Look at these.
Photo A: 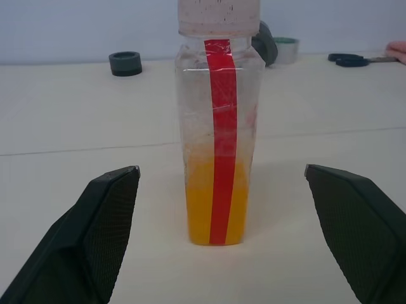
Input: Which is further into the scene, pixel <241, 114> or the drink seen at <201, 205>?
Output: That would be the drink seen at <201, 205>.
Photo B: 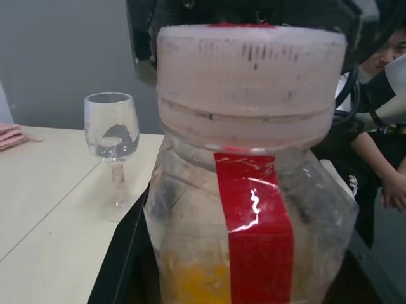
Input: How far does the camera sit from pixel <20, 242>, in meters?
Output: Around 0.315 metres.
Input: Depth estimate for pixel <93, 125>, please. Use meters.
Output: Around 0.294 metres.
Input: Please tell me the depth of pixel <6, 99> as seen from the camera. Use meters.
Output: Its depth is about 0.683 metres.
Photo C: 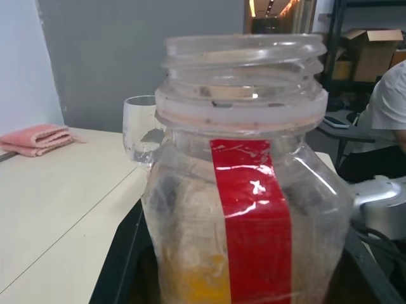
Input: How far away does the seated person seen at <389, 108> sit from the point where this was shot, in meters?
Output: Roughly 0.912 metres from the viewpoint.
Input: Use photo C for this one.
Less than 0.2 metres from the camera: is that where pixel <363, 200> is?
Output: No.
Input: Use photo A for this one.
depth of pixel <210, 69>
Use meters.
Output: 0.118 metres from the camera.
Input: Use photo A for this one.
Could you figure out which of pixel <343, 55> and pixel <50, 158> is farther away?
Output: Pixel <343, 55> is farther.
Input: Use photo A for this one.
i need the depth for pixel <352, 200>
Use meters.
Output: About 0.073 metres from the camera.
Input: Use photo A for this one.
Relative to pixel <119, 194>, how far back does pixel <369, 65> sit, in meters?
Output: My estimate is 0.462 metres.
